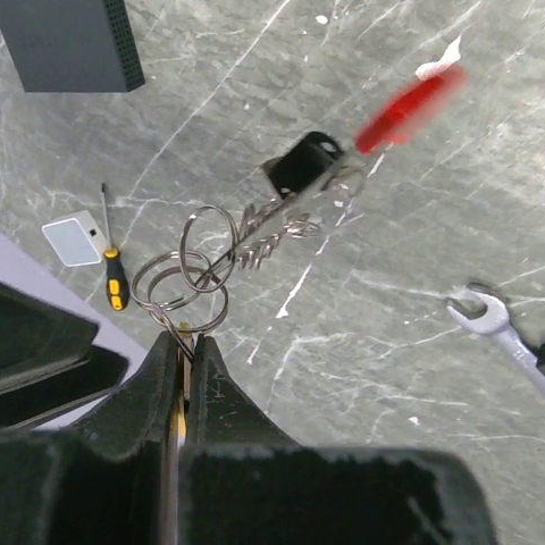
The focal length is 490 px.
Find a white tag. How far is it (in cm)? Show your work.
Location: (75, 241)
Opposite edges: (62, 217), (92, 264)
Size in the image = √((92 - 62)² + (264 - 217)²) = 56 px
True size ≈ 7.5 cm
Distance from the camera = focal length × true size / size in the image = 490 × 7.5 / 56 = 65.6 cm
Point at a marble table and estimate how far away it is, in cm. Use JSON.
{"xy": [438, 250], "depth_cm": 38.2}
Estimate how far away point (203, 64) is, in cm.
40.8
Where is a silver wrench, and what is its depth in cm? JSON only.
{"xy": [541, 380], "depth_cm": 39.1}
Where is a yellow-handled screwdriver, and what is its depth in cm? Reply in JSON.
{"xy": [115, 273], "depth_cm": 66.8}
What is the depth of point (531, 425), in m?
0.429
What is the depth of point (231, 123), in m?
0.427
